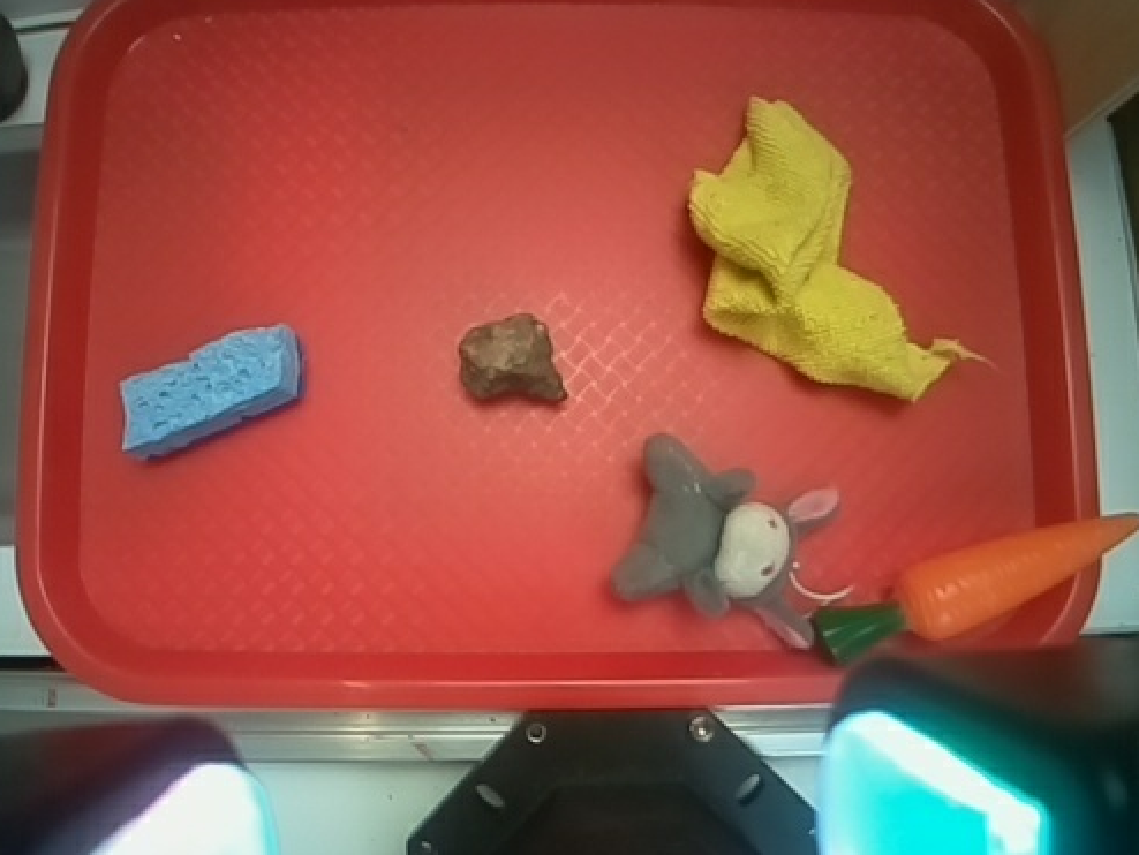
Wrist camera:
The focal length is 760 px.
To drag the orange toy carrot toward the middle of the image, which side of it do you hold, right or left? left
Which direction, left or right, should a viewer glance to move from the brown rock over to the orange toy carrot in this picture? right
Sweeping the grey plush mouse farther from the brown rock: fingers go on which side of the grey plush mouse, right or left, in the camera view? left
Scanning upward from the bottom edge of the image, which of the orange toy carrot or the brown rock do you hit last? the brown rock
